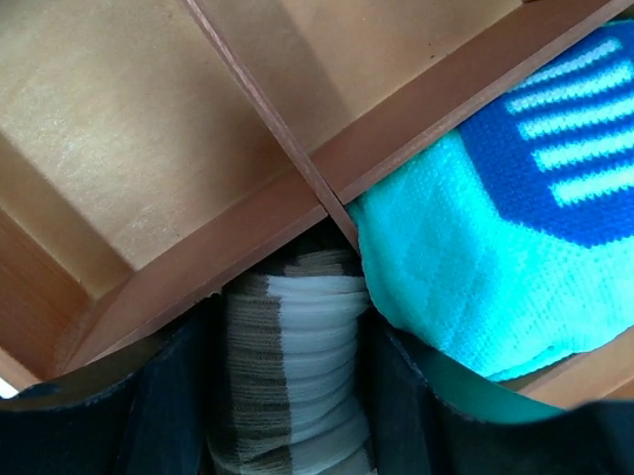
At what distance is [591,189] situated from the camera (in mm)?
90

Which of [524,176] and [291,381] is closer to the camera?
[524,176]

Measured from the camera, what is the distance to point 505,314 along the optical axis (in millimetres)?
98

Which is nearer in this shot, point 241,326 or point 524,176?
point 524,176

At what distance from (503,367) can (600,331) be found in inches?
0.90

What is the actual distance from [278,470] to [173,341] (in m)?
0.04

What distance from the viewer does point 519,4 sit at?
0.14 m

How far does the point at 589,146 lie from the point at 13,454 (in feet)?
0.35

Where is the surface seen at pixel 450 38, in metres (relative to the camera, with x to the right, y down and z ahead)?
(0.040, -0.060, 0.140)

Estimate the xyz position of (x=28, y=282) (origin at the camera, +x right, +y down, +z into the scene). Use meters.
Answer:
(-0.082, 0.013, 0.128)

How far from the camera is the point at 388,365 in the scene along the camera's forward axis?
0.349 feet

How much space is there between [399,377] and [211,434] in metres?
0.06

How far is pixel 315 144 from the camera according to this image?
0.477 ft

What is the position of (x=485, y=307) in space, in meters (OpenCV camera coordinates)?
(0.036, 0.015, 0.098)

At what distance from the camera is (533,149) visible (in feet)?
0.31

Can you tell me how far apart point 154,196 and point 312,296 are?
6.4 cm

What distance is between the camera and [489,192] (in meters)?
0.10

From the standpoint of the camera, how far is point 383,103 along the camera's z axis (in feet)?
0.46

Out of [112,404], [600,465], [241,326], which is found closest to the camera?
[600,465]

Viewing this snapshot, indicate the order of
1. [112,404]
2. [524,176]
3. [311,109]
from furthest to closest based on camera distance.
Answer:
[311,109]
[524,176]
[112,404]

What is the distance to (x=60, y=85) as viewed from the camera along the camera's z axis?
0.13m

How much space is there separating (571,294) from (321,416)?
67 mm
